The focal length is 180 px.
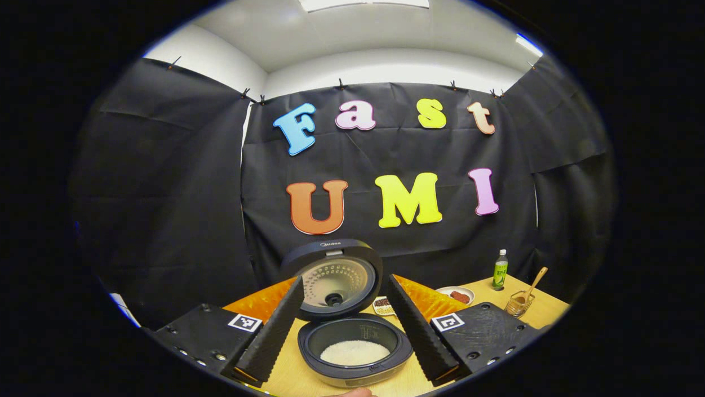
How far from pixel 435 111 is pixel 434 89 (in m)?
0.215

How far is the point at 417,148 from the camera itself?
0.837 meters

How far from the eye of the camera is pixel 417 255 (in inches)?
31.27

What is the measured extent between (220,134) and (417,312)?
102.8cm

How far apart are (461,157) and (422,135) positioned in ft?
0.815

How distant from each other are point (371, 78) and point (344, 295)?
131.3cm

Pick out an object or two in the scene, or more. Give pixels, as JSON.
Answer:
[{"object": "rice cooker", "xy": [355, 348]}]

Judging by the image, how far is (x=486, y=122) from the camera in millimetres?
776

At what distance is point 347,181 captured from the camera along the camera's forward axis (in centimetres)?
83.5

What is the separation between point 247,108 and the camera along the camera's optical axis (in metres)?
0.826

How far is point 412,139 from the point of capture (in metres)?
0.839

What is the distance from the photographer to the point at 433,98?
856 mm

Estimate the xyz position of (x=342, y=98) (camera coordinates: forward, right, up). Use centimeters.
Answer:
(89.0, -5.4, 65.7)

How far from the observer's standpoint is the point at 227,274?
2.096ft

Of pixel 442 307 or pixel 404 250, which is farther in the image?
pixel 404 250

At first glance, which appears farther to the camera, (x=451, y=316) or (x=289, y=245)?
(x=289, y=245)

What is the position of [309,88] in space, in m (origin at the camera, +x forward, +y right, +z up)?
(0.950, -0.283, 0.825)

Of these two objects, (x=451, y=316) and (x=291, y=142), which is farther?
(x=291, y=142)
